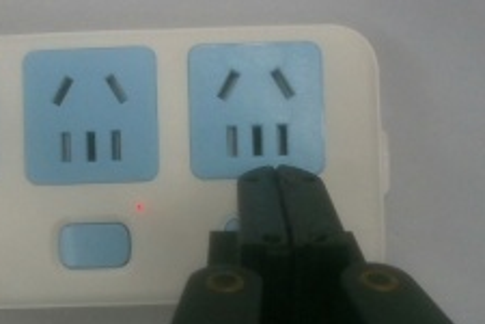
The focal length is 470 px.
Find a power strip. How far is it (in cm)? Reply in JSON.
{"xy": [11, 167], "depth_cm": 11.8}
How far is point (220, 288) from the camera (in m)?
0.07
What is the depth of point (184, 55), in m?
0.12
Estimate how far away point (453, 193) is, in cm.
15.0
